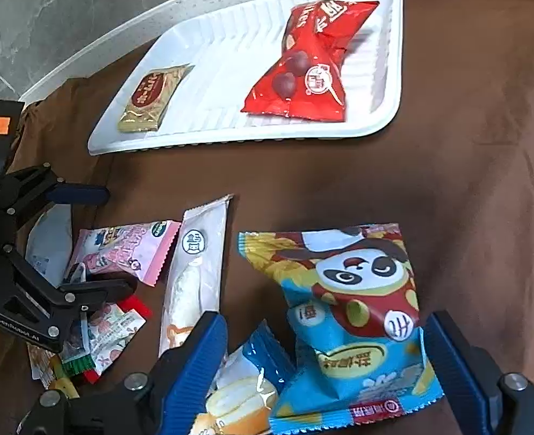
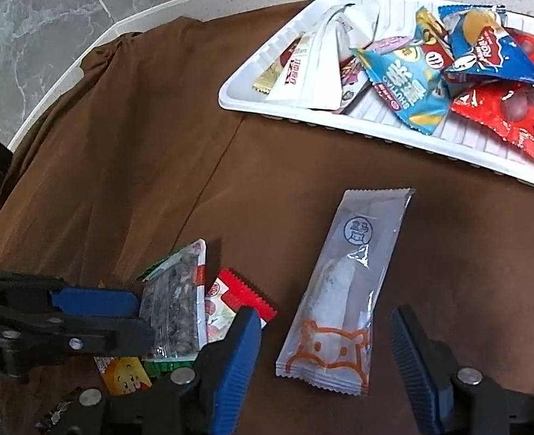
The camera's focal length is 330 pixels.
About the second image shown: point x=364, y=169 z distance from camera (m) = 0.20
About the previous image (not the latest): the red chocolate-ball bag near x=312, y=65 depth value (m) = 0.19
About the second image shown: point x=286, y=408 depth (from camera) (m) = 0.15
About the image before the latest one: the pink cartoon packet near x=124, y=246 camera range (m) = 0.22
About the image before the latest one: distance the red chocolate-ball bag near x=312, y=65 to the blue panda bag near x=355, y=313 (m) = 0.16
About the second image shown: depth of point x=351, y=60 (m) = 0.23
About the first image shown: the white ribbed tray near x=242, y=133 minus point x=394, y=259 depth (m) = 0.07
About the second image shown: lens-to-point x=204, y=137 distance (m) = 0.28
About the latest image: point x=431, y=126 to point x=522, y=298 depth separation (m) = 0.06
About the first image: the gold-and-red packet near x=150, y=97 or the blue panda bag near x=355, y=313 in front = blue panda bag
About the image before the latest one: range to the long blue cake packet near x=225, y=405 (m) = 0.14
